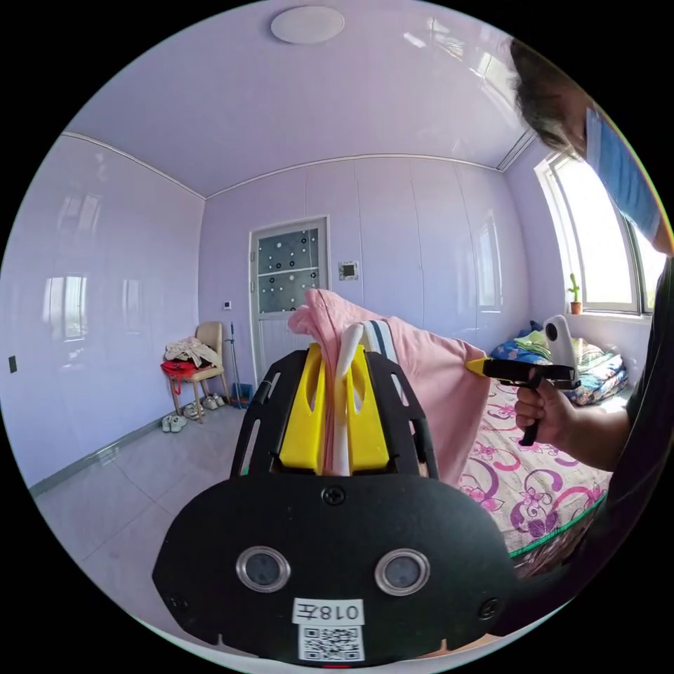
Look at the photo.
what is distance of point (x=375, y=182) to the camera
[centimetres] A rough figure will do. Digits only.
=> 191
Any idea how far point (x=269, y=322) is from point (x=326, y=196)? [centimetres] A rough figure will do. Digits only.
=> 175
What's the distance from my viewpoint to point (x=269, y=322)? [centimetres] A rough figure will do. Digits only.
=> 246
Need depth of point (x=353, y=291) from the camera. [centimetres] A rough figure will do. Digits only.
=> 216
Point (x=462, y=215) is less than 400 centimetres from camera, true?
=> Yes.
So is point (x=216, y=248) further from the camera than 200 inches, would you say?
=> No.
